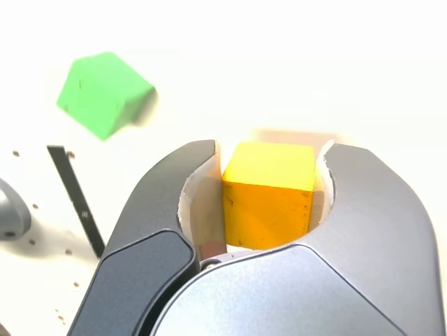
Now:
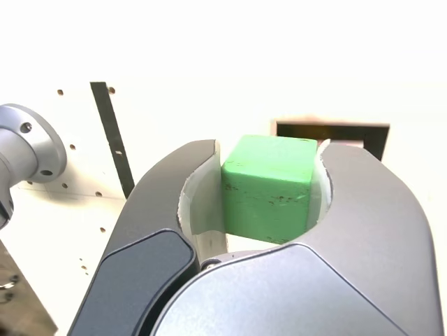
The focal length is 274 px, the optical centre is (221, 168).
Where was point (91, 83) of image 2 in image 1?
[49, 147]
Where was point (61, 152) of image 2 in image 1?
[22, 211]
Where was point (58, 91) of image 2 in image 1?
[13, 152]
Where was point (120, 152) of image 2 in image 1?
[86, 213]
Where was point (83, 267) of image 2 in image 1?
[60, 317]
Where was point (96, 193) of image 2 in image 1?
[66, 252]
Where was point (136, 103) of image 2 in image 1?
[98, 167]
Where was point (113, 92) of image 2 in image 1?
[73, 156]
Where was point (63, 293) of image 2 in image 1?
out of view
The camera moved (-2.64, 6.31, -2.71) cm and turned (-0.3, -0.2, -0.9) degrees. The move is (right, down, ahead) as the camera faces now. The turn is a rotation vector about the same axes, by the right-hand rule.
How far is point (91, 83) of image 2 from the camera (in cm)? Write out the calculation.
Same point in image 1: (49, 147)
Lens distortion: small
Without the rotation = (49, 147) rotated by (0.3, 0.2, 0.9) degrees = (51, 143)
Shift in y = 143 - 83 = 60 px
Pixels from centre = 143 - 168 = -25 px
Depth = (focal length * move down - pixels from centre * move ahead) / shift = (274 * 6.31 - (-25) * (-2.71)) / 60 = (1728.94 - 67.75) / 60 = 1661.19 / 60 = 27.7 cm
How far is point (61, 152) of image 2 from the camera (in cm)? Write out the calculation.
Same point in image 1: (22, 211)
Lens distortion: small
Without the rotation = (22, 211) rotated by (0.3, 0.2, 0.9) degrees = (23, 206)
Shift in y = 206 - 152 = 54 px
Pixels from centre = 206 - 168 = 38 px
Depth = (focal length * move down - pixels from centre * move ahead) / shift = (274 * 6.31 - 38 * (-2.71)) / 54 = (1728.94 - (-102.98)) / 54 = 1831.92 / 54 = 33.9 cm
